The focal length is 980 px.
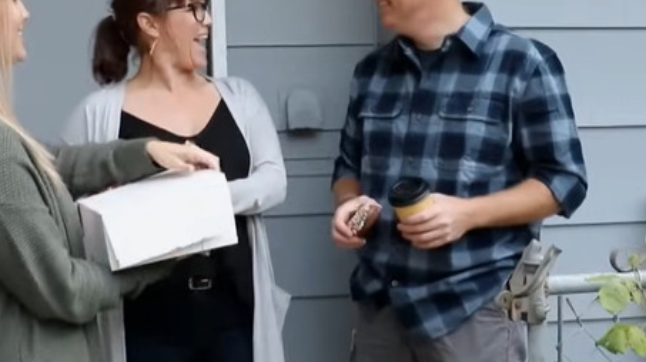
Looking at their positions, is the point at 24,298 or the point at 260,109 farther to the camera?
the point at 260,109

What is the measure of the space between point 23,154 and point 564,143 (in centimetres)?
107

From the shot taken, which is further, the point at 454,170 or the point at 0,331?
the point at 454,170

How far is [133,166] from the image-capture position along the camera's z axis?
1774 millimetres

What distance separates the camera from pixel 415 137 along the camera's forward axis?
6.63 feet

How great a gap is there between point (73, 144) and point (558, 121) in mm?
984

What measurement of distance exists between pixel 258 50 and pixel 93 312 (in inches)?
52.9

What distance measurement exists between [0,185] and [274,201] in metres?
0.83

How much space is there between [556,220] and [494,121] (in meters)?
0.77

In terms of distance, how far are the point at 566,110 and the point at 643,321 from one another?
3.26 feet

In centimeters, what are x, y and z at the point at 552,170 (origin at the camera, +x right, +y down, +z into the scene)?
(45, -2, 198)

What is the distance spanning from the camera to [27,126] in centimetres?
262

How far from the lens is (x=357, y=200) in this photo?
78.4 inches

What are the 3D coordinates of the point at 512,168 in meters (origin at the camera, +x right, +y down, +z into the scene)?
(0.38, -0.03, 2.02)

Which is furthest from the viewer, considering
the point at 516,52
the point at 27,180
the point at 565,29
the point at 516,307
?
the point at 565,29

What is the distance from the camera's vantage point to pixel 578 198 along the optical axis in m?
2.01

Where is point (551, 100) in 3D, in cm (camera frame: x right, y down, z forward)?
(45, -16, 197)

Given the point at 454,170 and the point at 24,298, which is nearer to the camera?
the point at 24,298

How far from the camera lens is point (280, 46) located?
8.97ft

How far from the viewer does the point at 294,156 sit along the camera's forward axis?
108 inches

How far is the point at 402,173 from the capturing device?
6.67 feet

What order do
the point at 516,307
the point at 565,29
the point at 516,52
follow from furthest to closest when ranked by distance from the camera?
the point at 565,29
the point at 516,52
the point at 516,307

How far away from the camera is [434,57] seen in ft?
6.67
